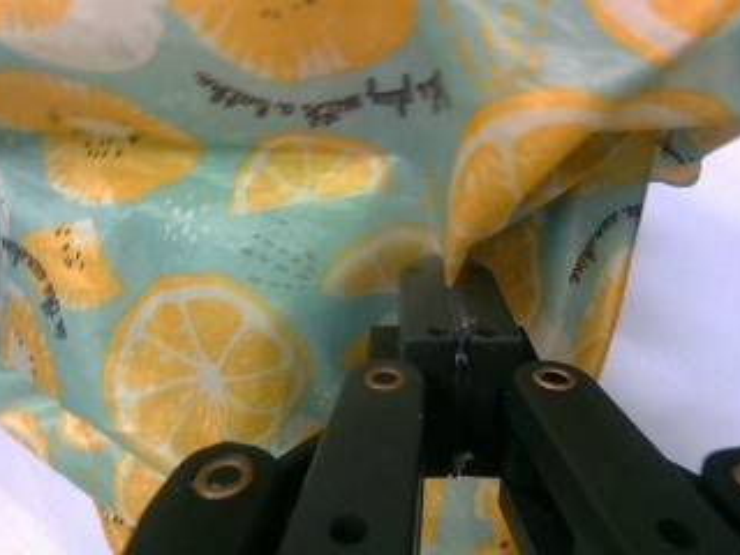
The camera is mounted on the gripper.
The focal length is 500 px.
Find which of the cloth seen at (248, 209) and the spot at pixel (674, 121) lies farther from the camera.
cloth seen at (248, 209)

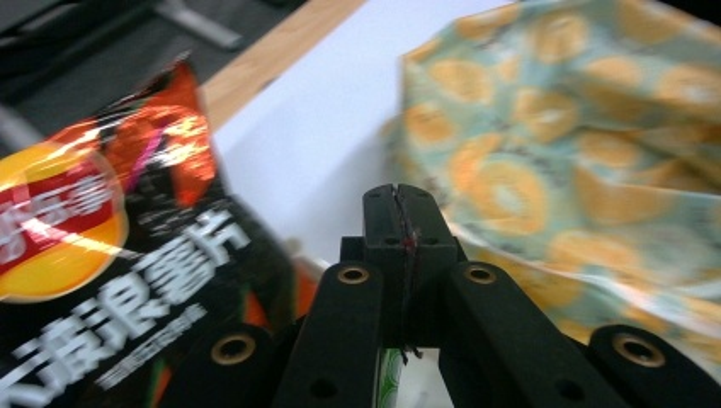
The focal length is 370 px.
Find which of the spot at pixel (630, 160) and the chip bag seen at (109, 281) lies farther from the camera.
spot at pixel (630, 160)

